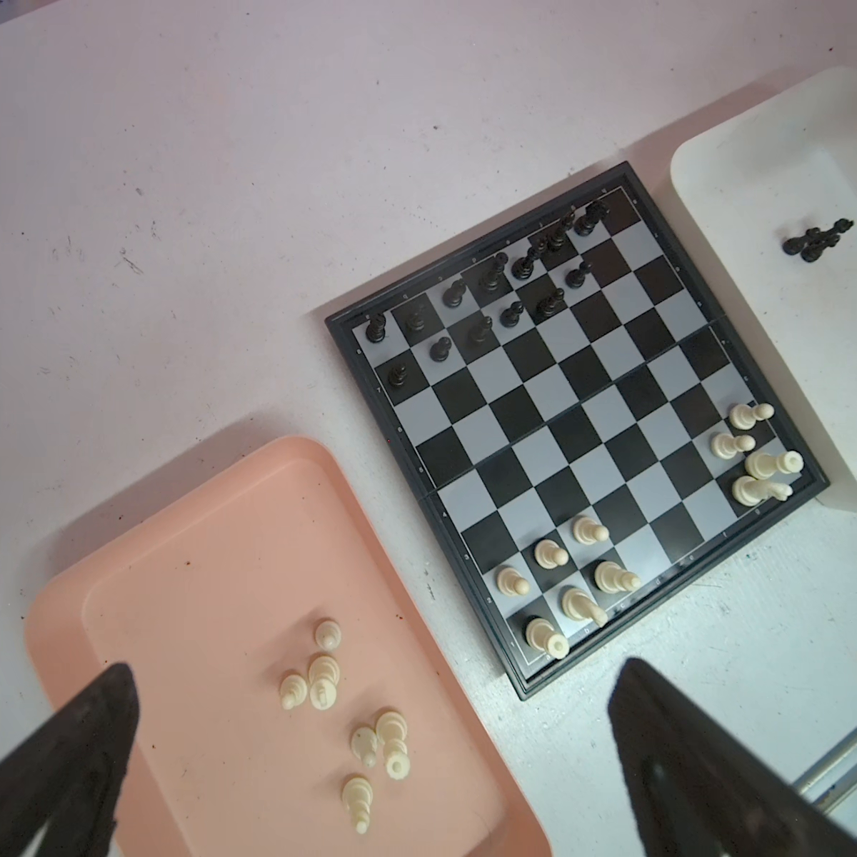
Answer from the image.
- Is the board at (569, 412) too wide for the robot's fingers, which open to 10 cm? (Y/N)
- Y
- The board at (569, 412) stays put; if you carried the pink tray at (203, 599) there, would you move it right or left across the image?
- Right
- Please state whether the board at (569, 412) is down or up from the pink tray at (203, 599) in the image frame.
- Up
